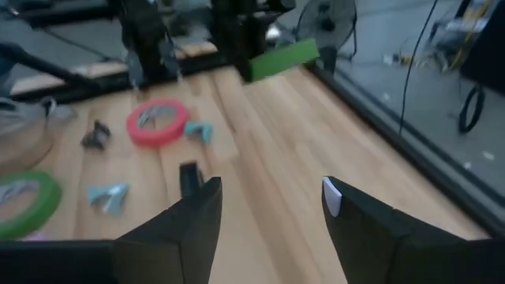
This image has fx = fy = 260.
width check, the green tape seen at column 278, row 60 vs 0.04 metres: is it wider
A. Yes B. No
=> B
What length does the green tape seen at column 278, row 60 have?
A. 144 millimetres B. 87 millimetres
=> B
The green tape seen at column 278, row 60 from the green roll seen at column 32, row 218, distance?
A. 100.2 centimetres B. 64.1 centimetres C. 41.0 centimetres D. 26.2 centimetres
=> C
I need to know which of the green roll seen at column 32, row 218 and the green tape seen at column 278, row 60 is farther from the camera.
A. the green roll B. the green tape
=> A
